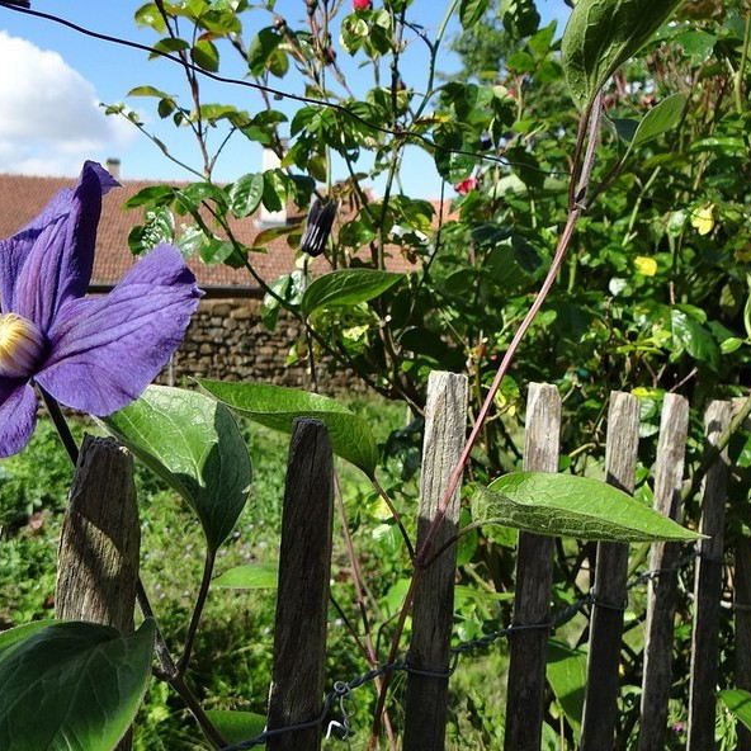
Q: I'd like the distance from the camera to the green leaf at <571, 509>. Give it in cm. Just the number.
A: 36.8
Q: I'd like the distance from the camera to pixel <114, 600>. Give it in cm. Just the number.
A: 36.8
Q: I'd like the distance from the camera to pixel <431, 604>. Give it in cm. Just the number.
A: 39.4
Q: I'd like the distance from the camera to pixel <86, 538>. Give it in cm. Just the number.
A: 36.7
Q: I'd like the distance from the camera to pixel <241, 395>. Give it in cm. Just the number.
A: 37.3
